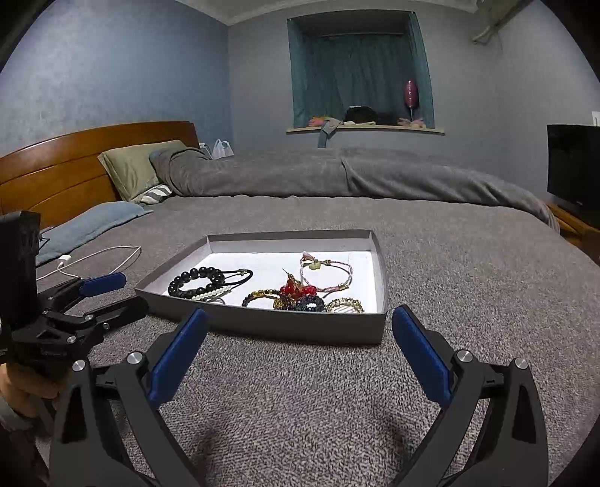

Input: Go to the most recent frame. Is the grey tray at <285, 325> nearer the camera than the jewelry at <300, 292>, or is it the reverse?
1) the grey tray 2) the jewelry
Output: 1
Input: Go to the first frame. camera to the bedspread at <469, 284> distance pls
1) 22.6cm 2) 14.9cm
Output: 1
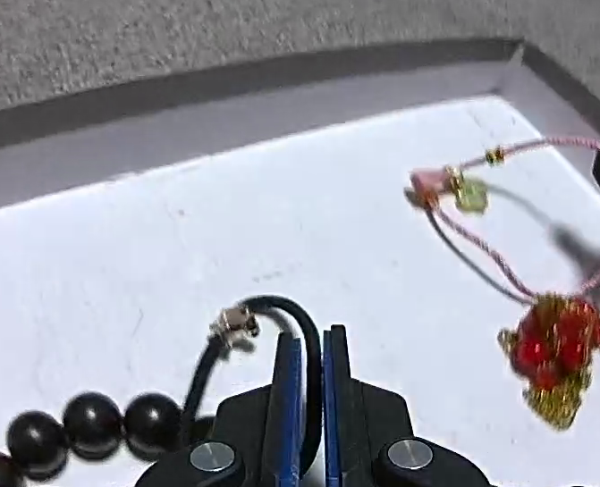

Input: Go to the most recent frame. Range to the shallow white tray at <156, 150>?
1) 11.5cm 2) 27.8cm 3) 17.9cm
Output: 3
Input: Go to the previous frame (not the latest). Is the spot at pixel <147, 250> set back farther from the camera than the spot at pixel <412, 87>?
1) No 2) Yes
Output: 1
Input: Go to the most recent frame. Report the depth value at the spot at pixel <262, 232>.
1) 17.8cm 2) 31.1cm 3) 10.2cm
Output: 1
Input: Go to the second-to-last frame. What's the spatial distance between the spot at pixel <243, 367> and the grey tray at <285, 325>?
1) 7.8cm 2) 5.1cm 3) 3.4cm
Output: 2
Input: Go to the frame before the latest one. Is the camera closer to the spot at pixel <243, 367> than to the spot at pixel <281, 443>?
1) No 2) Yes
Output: 1
